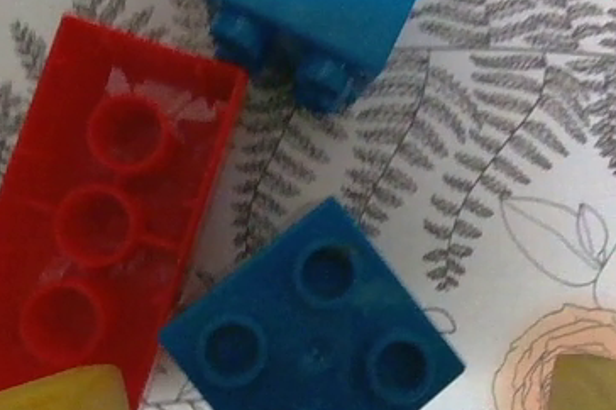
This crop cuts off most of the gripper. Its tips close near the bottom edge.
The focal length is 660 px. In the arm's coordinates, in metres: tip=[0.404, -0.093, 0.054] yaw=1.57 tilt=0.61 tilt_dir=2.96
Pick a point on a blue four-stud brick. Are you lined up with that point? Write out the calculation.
Blue four-stud brick: pixel (313, 353)
Where the gripper would land if lowered straight down: (338, 393)
Offset right in the picture ≈ -0.004 m
Offset up in the picture ≈ 0.007 m
Picture right, in the arm's axes = (cos(yaw), sin(yaw)) = (cos(1.57), sin(1.57)) = (0.001, 1.000)
Picture up, in the arm's axes = (-sin(yaw), cos(yaw)) = (-1.000, 0.001)
Move = offset right × picture right + offset up × picture up = -0.004 × (0.001, 1.000) + 0.007 × (-1.000, 0.001) = (-0.007, -0.004) m
New position = tip + move = (0.404, -0.093) + (-0.007, -0.004) = (0.397, -0.097) m
Length of the move = √((-0.007)² + (-0.004)²) = 0.008 m
Lined up (within 0.02 m)? 0.008 < 0.02, so yes
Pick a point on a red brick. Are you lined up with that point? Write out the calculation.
Red brick: pixel (92, 209)
Where the gripper would land if lowered straight down: (338, 393)
Offset right in the picture ≈ -0.038 m
Offset up in the picture ≈ 0.028 m
Picture right, in the arm's axes = (cos(yaw), sin(yaw)) = (cos(1.57), sin(1.57)) = (0.001, 1.000)
Picture up, in the arm's axes = (-sin(yaw), cos(yaw)) = (-1.000, 0.001)
Move = offset right × picture right + offset up × picture up = -0.038 × (0.001, 1.000) + 0.028 × (-1.000, 0.001) = (-0.028, -0.038) m
New position = tip + move = (0.404, -0.093) + (-0.028, -0.038) = (0.376, -0.131) m
Length of the move = √((-0.028)² + (-0.038)²) = 0.047 m
Lined up (within 0.02 m)? 0.047 ≥ 0.02, so no
